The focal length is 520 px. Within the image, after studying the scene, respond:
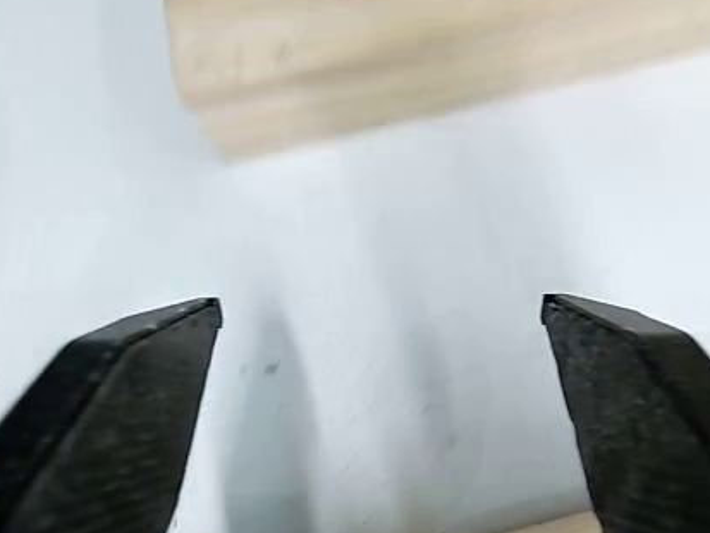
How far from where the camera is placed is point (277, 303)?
0.413 feet

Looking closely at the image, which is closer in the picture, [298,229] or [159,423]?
[159,423]

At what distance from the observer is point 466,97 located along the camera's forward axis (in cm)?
13.2

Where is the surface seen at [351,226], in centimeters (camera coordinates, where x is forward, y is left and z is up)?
(12.9, 0.1, 1.0)

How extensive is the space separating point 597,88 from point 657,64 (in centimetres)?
1.6

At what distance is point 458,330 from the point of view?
119 millimetres

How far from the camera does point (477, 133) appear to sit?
13.1 cm

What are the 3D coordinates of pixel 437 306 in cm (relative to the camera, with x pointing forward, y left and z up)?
(12.1, -2.0, -0.9)

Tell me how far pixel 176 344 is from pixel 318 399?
0.045m

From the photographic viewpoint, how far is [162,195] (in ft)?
0.440

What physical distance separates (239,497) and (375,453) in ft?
0.104

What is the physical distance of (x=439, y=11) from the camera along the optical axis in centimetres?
11.8

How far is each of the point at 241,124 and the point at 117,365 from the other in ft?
0.261

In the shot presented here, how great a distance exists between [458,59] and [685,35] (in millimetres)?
56

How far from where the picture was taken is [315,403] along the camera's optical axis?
11.9cm

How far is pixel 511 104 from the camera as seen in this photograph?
0.432 feet

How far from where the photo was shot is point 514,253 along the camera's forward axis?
0.123m

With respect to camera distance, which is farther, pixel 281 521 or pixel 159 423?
pixel 281 521

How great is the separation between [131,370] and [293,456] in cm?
5.7

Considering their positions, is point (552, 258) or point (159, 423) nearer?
point (159, 423)

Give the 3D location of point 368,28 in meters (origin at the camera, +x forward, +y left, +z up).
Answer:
(0.118, -0.003, 0.052)
